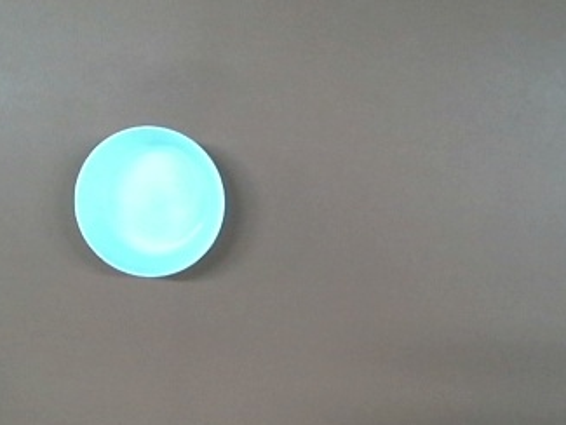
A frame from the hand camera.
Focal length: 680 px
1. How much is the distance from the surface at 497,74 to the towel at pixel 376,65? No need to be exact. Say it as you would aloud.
Not in this picture.
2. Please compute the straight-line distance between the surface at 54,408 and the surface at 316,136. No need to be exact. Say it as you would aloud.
Thirteen inches.
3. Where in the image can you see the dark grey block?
No dark grey block visible.
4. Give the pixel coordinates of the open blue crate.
Not found.
